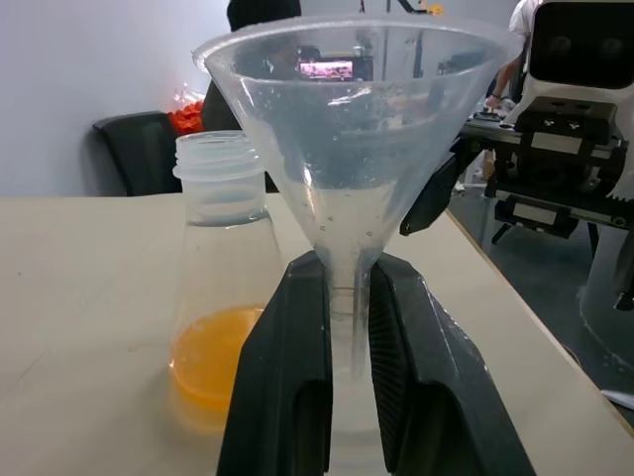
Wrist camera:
Operator: Need to know if the point at (613, 224) is further from the camera than the point at (567, 386). Yes or no?
Robot: No.
Operator: In this picture, how far from the camera is the point at (542, 44) in inches? Answer in a sentence.
Robot: The distance between the lens and the point at (542, 44) is 6.3 inches.
Operator: I want to know how far the point at (458, 239) is from the camera. In inches, please. Answer in a sentence.
Robot: The point at (458, 239) lies at roughly 17.7 inches from the camera.
Operator: which is deeper the point at (545, 359) or the point at (544, 190)
Answer in a sentence.
Robot: Seen from the camera, of the point at (545, 359) and the point at (544, 190) the further one is the point at (545, 359).
Operator: The point at (598, 161) is less than 10 inches from camera, true? Yes or no?
Robot: Yes.
Operator: Give me the direct distance from the point at (613, 224) to the point at (598, 161). In inches, please. Answer in a sentence.
Robot: The vector from the point at (613, 224) to the point at (598, 161) has a length of 1.1 inches.
